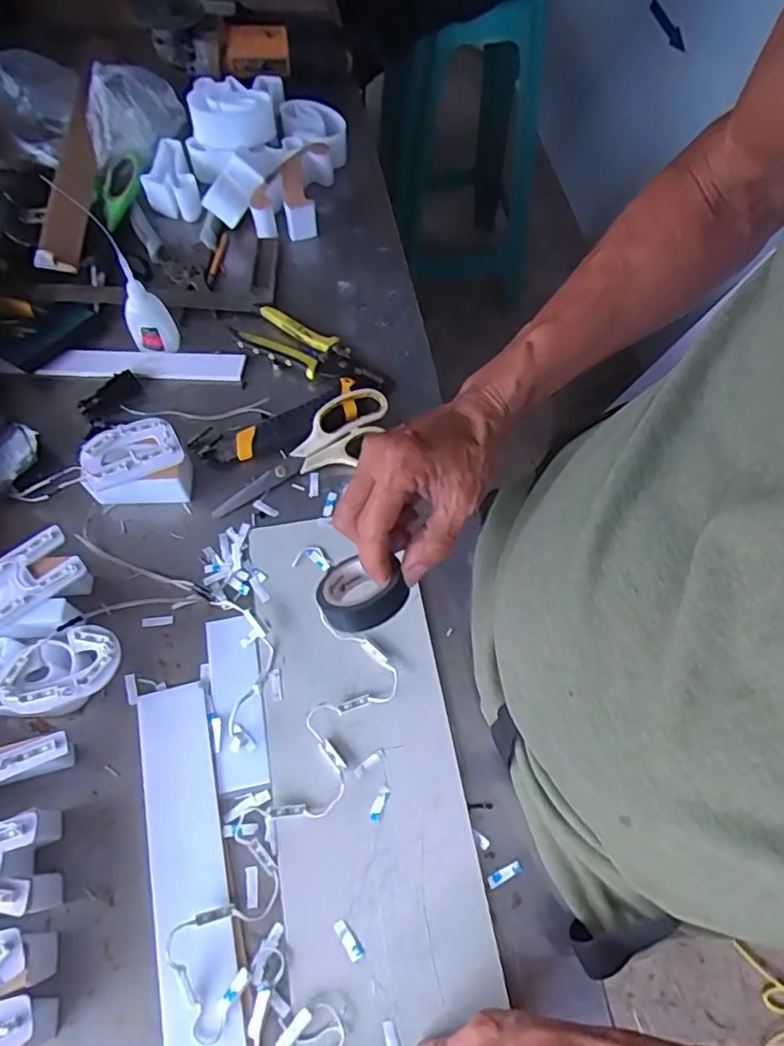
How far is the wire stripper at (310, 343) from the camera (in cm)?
61.7
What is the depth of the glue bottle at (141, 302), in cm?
58.5
